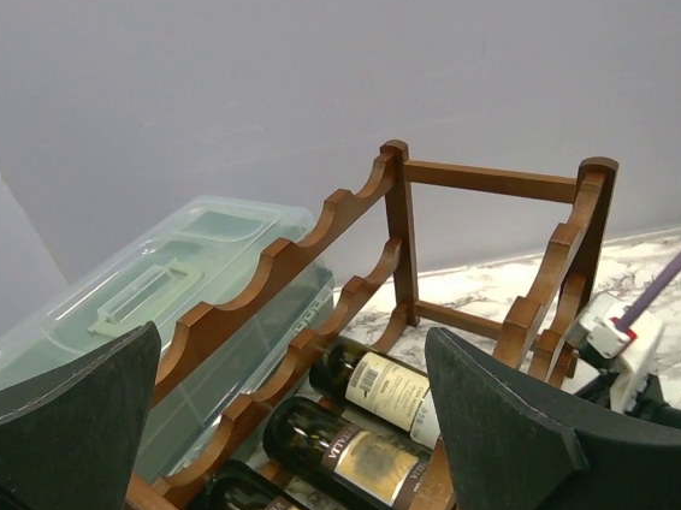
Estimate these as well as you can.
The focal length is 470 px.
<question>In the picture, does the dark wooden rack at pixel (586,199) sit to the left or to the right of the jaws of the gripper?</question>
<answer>right</answer>
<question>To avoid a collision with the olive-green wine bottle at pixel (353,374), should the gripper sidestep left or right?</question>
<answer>left</answer>
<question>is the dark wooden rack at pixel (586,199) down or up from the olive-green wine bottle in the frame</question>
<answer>up</answer>
